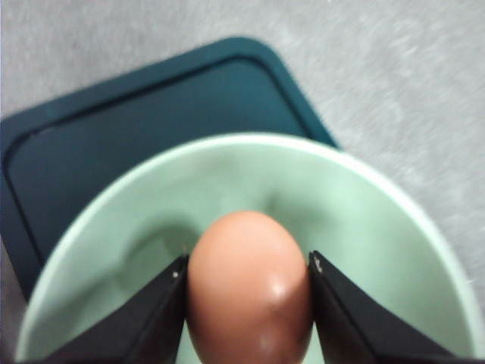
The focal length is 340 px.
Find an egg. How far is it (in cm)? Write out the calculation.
Location: (250, 299)
Endpoints: (187, 287), (310, 287)
Size in the image = 310 − 187 = 123 px
Actual size ≈ 3.9 cm
Distance = focal length × actual size / size in the image = 340 × 3.9 / 123 = 10.8 cm
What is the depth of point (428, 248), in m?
0.12
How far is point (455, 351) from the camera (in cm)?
11.5
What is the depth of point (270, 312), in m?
0.10
